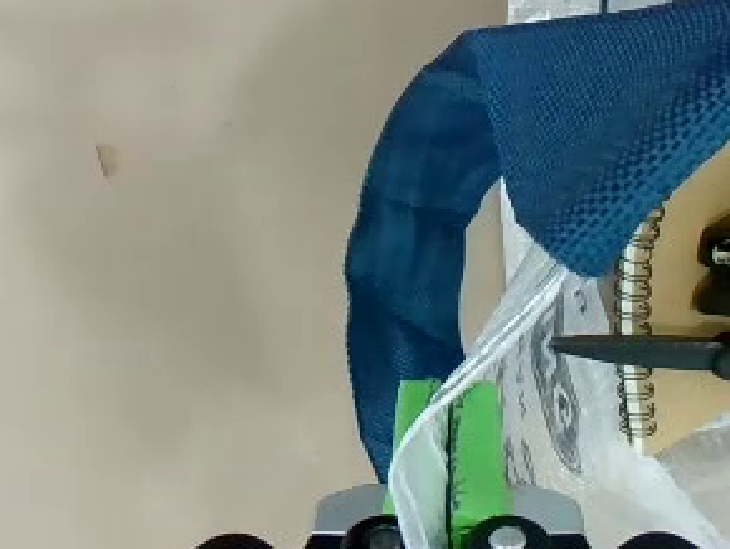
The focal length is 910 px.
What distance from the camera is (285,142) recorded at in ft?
0.78

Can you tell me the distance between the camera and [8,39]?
22.3cm

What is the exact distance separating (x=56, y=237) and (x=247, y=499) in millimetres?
89

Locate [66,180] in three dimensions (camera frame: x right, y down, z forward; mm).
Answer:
(-79, -24, 231)

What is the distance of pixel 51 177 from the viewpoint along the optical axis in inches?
9.09

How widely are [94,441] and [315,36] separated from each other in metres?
0.13

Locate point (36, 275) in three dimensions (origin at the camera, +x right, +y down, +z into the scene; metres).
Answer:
(-0.089, 0.002, 0.235)

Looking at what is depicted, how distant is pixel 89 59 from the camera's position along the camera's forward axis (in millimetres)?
226

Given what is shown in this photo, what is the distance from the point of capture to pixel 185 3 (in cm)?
22.7

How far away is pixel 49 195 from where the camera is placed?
232 mm

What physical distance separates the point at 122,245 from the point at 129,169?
20mm

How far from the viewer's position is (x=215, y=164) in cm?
23.5

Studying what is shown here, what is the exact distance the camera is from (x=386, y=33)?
0.23m

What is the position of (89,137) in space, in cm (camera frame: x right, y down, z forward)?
(-7.3, -3.5, 23.0)

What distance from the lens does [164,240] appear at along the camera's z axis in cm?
23.7

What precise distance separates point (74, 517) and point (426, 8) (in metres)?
0.17
